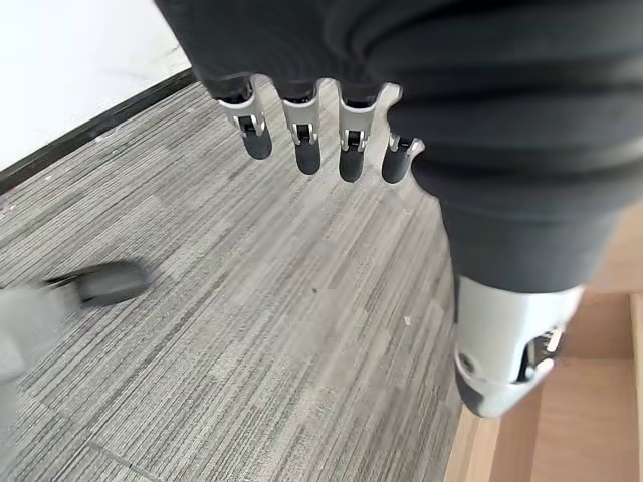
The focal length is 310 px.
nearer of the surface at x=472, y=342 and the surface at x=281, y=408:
surface at x=472, y=342
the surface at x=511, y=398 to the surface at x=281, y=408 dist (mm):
651
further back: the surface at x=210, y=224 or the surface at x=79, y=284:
surface at x=210, y=224
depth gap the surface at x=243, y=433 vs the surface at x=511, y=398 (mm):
516
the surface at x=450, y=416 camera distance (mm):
996
